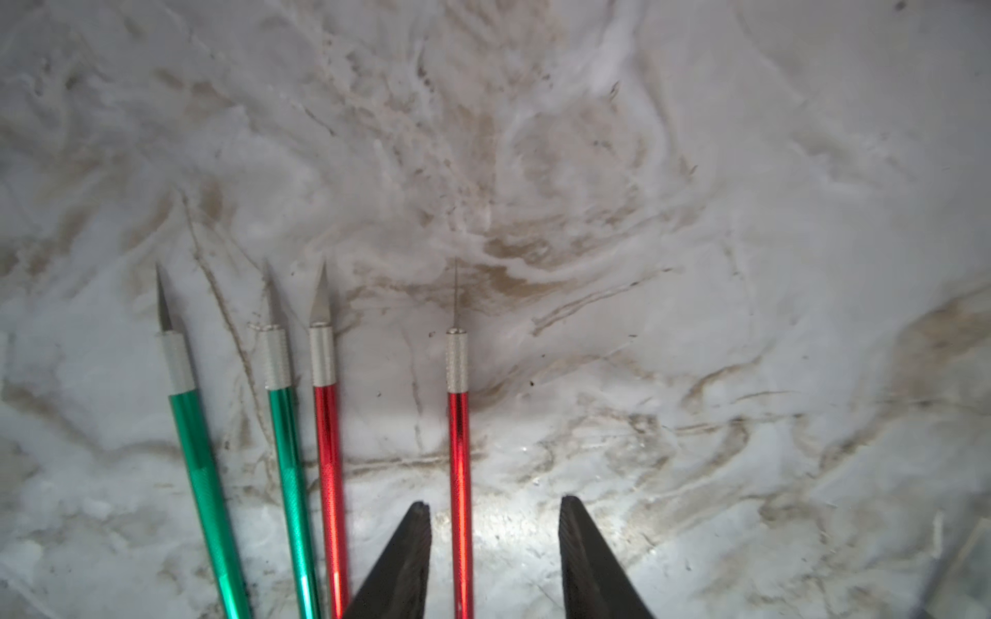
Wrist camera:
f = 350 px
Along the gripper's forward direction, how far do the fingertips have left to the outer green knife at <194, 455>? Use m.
0.03 metres
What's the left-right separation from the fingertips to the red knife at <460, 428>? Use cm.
1 centimetre left
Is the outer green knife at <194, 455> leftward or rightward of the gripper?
left
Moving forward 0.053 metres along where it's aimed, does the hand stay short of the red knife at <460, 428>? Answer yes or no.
no
